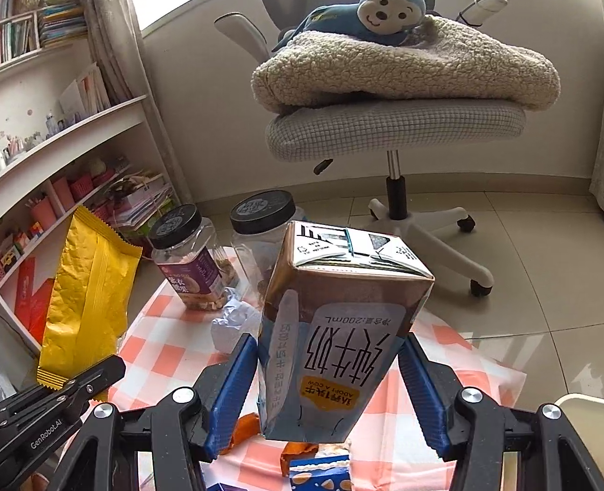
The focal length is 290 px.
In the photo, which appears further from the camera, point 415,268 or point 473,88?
point 473,88

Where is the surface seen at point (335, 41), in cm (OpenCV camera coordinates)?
(4.4, -32.4, 37.2)

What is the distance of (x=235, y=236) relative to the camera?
0.401 m

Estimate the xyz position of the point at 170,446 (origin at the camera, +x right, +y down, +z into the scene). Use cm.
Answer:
(-3.2, 4.5, 5.0)

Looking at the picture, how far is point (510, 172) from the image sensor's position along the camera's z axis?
3.293 ft

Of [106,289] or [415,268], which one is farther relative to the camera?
[106,289]

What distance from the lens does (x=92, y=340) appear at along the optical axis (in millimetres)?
156

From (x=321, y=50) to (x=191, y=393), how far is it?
457mm

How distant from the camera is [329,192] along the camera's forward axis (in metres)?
1.310

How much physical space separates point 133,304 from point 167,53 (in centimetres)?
114.5

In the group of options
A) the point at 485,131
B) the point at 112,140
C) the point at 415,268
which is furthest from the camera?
the point at 112,140

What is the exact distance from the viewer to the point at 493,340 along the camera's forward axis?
0.550 m

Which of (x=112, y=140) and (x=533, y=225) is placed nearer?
(x=533, y=225)

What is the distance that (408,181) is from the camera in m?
1.184

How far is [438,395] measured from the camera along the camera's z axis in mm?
67

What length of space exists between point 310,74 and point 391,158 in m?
0.362

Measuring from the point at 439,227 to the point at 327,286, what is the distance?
2.808 ft

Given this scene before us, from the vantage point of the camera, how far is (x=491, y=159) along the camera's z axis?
100.7 centimetres

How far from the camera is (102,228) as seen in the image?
18.8cm

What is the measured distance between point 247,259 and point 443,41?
0.485m

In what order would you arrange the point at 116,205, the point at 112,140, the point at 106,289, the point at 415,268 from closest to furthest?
the point at 415,268 < the point at 106,289 < the point at 116,205 < the point at 112,140

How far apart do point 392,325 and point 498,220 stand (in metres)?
1.083

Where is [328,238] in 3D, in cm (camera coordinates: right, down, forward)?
(0.9, -0.2, 9.7)
